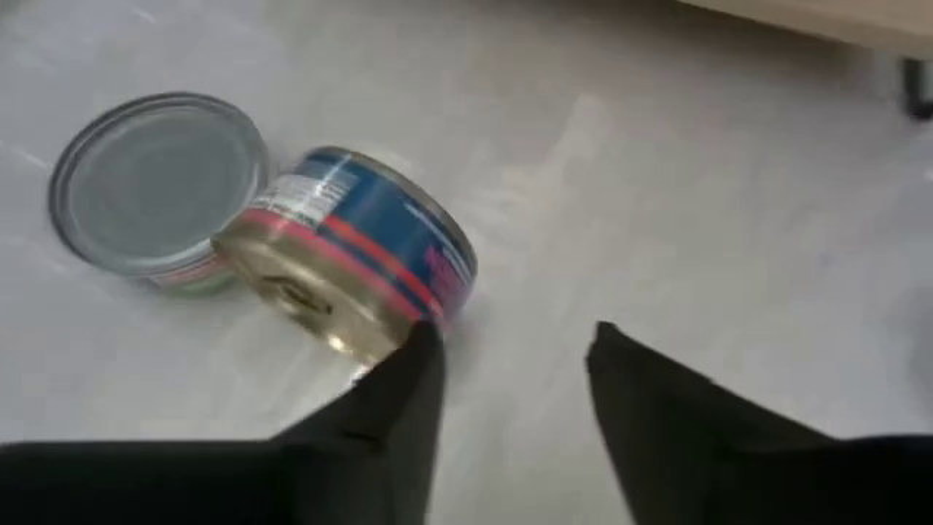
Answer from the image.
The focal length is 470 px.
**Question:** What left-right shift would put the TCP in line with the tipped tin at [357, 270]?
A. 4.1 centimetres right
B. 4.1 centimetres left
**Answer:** B.

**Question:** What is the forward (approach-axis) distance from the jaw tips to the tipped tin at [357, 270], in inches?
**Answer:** 1.0 inches

